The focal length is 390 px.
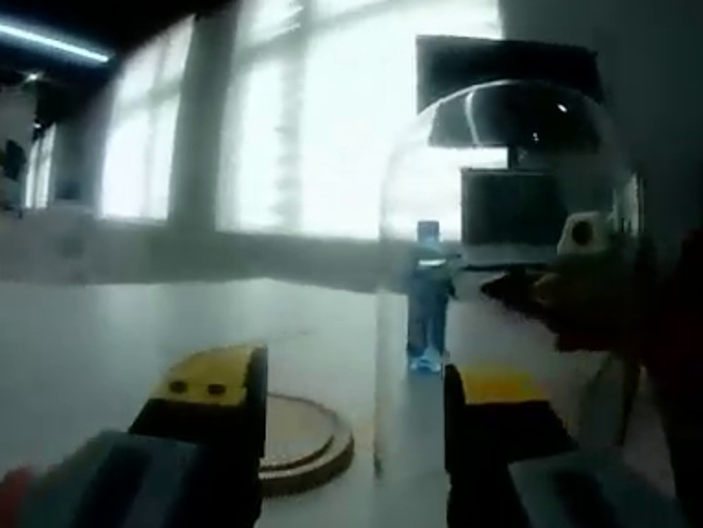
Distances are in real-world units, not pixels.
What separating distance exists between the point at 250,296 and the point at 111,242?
2.901 m

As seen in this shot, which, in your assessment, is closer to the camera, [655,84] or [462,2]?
[655,84]

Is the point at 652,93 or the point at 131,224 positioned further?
the point at 131,224

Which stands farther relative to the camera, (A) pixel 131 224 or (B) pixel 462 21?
(A) pixel 131 224

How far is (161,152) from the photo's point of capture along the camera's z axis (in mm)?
2749

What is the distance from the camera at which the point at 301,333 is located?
2.406 ft

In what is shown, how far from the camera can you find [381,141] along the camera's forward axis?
1.738 metres

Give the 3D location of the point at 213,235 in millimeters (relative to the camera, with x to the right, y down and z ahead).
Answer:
(-872, -158, 2352)

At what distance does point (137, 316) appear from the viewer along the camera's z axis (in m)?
0.716

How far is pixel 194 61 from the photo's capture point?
259.0cm

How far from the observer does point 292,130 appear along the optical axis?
6.651 ft

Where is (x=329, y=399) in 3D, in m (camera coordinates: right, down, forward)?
(-0.026, 0.161, 0.439)

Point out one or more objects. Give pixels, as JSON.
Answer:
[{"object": "bottle", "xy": [425, 298]}]

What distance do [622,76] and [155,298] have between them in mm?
1717

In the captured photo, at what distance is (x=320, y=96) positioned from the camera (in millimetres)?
1929

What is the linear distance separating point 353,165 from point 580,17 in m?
1.251

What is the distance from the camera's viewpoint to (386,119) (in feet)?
5.633

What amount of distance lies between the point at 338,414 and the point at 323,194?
162.3 cm
